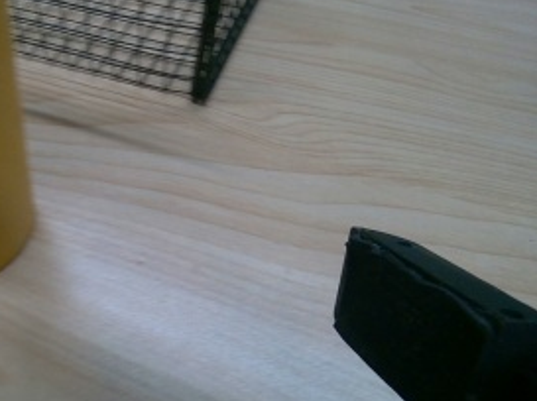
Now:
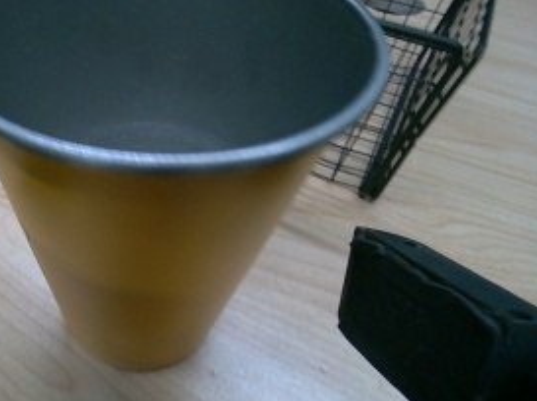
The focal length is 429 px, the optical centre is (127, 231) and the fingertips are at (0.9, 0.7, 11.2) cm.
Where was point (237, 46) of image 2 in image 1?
out of view
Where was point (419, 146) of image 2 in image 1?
[253, 50]
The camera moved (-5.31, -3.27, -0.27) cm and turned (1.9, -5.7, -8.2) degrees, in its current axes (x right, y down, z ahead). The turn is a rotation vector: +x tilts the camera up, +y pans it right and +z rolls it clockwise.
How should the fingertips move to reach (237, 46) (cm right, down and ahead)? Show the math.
Same point in image 1: out of view, so can't triangulate
Estimated depth ≈ 11.3 cm
Right of the camera = (x − centre x) × depth ÷ focal length = (237 − 127) × 11.3 ÷ 429 = 2.9 cm
Down from the camera = (y − centre y) × depth ÷ focal length = (46 − 231) × 11.3 ÷ 429 = -4.9 cm
Offset = (right, down, depth) − fingertips = (2.9, -4.9, 11.3) − (0.9, 0.7, 11.2) = (2.0, -5.6, 0.1) cm
Would closing now pinch that exact spot? no
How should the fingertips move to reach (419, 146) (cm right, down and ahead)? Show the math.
Same point in image 1: (253, 50)
Lens distortion: small
With the camera's turn undone = (253, 50) rotated by (-1.9, 5.7, 8.2) degrees = (323, 83)
Shift in x = 323 − 419 = -96 px
Pixels from centre = 323 − 127 = 196 px
Depth = (focal length × move right − pixels from centre × move ahead) ÷ shift = (429 × (-5.31) − 196 × (-0.27)) ÷ (-96) = (-2277.99 − (-52.92)) ÷ (-96) = -2225.07 ÷ (-96) = 23.2 cm
Right of the camera ≈ 16.0 cm
Down from the camera ≈ -4.7 cm
Offset = (right, down, depth) − fingertips = (16.0, -4.7, 23.2) − (0.9, 0.7, 11.2) = (15.1, -5.4, 12.0) cm
Would closing now pinch that exact spot? no
